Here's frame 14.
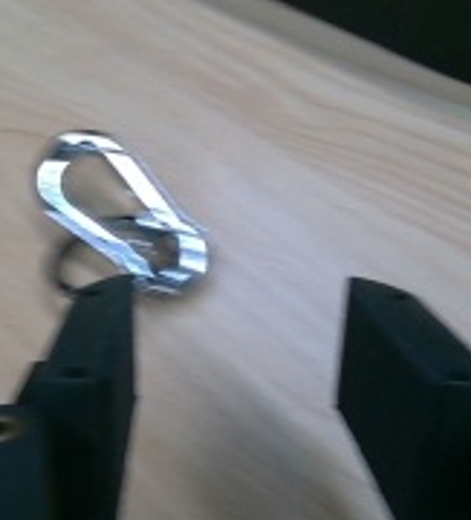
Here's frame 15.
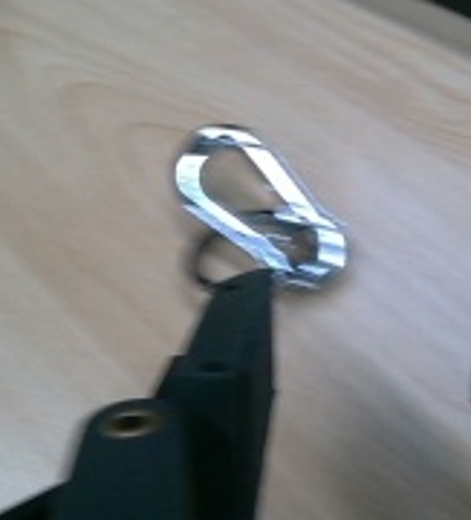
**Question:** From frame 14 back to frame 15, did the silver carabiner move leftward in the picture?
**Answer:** no

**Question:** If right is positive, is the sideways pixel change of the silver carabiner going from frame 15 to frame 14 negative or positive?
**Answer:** negative

